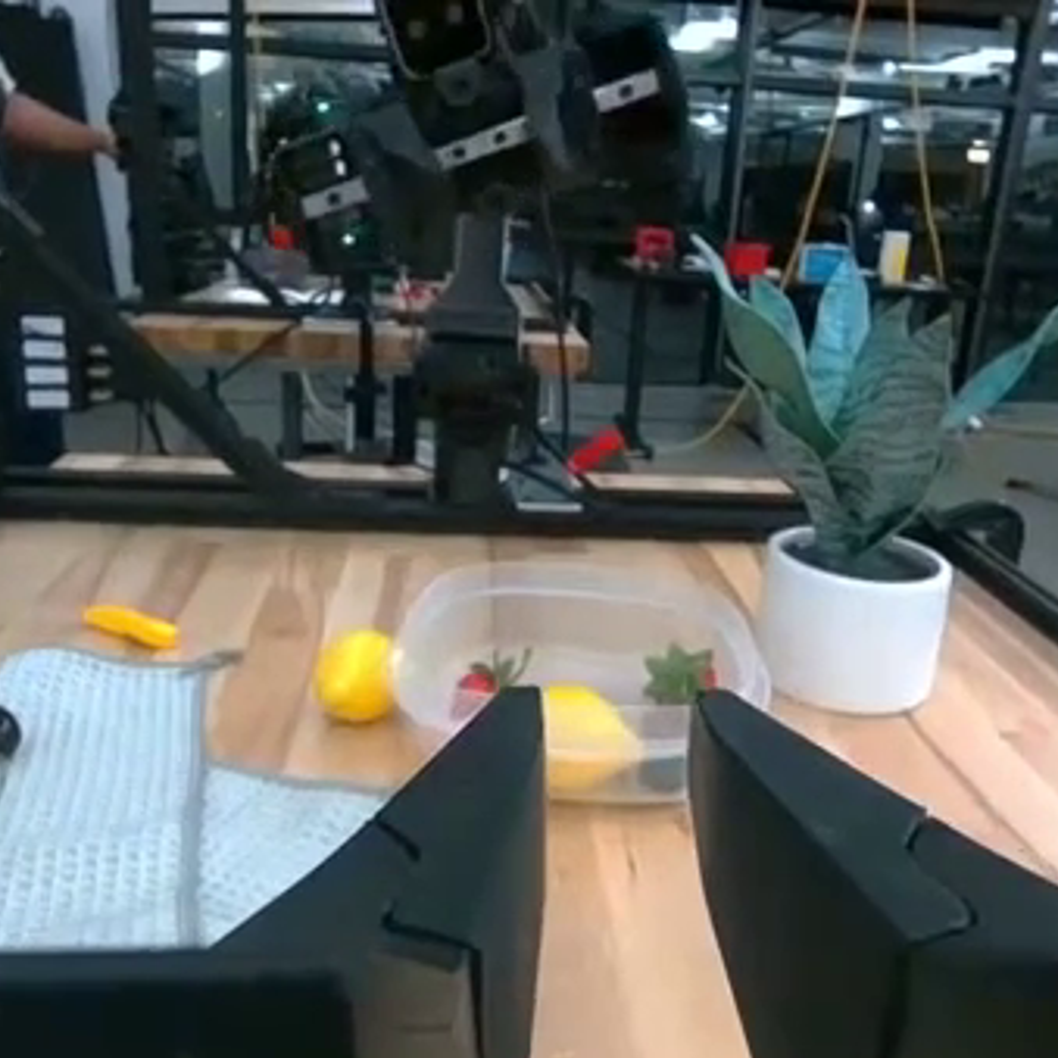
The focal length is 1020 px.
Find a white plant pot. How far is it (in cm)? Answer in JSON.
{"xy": [850, 635], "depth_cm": 51.2}
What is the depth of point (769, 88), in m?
4.11
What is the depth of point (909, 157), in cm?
422.6
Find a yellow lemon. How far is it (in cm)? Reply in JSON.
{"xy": [351, 672], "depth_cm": 46.8}
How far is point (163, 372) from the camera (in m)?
0.72
